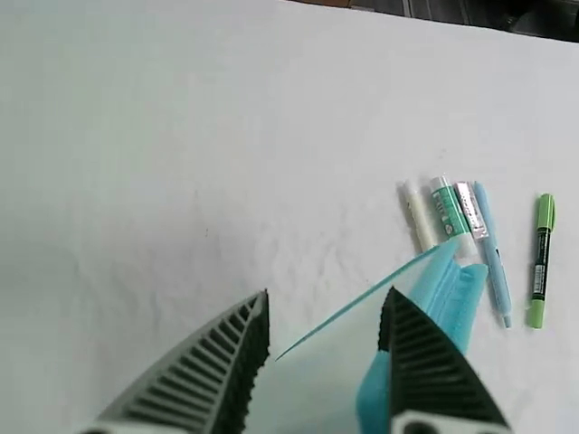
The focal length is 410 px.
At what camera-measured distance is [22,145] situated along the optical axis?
1.157 feet

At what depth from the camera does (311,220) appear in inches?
14.74

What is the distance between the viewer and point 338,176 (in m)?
0.395

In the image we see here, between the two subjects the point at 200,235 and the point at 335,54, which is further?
the point at 335,54

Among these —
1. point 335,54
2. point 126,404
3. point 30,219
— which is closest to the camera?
point 126,404

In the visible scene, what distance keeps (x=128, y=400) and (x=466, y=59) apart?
510mm

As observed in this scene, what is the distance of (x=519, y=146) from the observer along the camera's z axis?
44.5 cm

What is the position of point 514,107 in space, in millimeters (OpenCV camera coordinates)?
(253, -125, 464)

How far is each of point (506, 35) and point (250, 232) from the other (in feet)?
1.335

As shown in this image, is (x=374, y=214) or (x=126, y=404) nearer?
(x=126, y=404)

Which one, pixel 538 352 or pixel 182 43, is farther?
pixel 182 43

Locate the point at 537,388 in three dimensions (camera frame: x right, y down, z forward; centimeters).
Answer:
(21.3, 14.8, 35.3)

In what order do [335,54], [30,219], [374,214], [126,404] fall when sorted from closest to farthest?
[126,404] → [30,219] → [374,214] → [335,54]

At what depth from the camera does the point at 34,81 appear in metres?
0.376

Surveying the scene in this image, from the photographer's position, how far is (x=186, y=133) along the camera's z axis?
384mm

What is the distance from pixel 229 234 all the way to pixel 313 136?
13.3cm

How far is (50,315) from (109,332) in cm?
4.5

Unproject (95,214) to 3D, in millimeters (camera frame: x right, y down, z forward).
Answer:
(-163, -2, 342)

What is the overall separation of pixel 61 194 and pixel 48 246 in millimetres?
45

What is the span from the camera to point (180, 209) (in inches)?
14.00

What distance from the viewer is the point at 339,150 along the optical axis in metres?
0.406

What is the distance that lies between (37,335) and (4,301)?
3.8cm

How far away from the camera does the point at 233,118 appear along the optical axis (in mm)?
398
